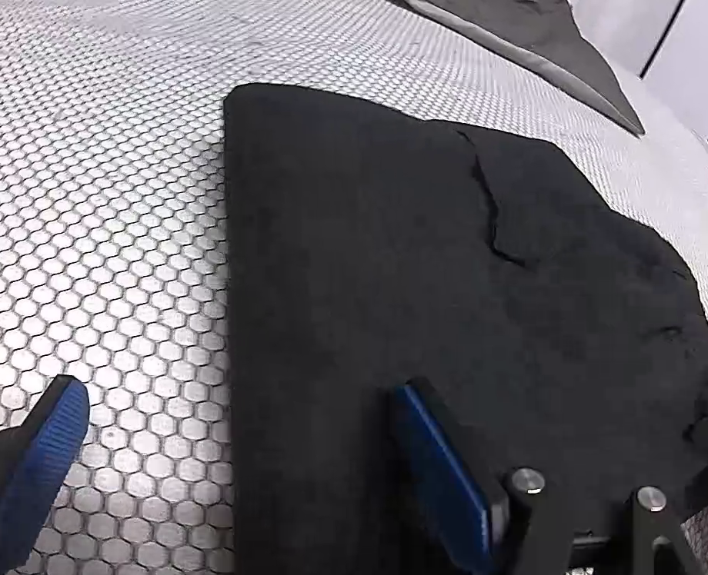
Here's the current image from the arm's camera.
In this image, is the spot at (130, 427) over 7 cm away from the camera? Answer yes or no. Yes.
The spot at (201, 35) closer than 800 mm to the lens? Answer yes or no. Yes.
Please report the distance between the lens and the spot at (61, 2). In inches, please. 13.4 in.
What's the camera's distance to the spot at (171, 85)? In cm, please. 29.1 cm.
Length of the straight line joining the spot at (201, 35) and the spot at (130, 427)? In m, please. 0.348 m.
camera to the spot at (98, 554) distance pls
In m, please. 0.113 m.
